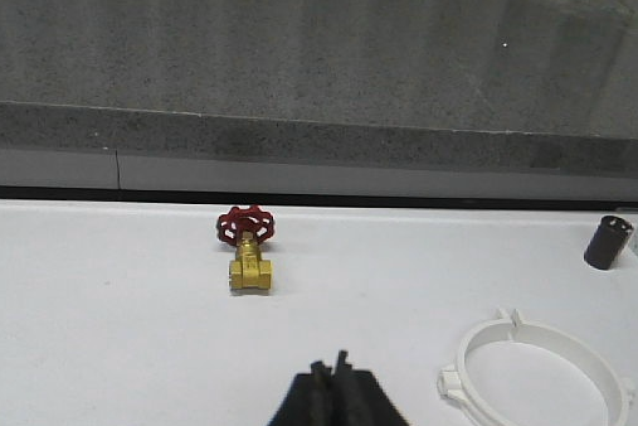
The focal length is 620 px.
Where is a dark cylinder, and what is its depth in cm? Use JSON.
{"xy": [612, 235], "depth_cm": 59.0}
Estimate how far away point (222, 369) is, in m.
0.454
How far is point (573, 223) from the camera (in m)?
0.676
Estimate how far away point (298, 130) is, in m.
0.574
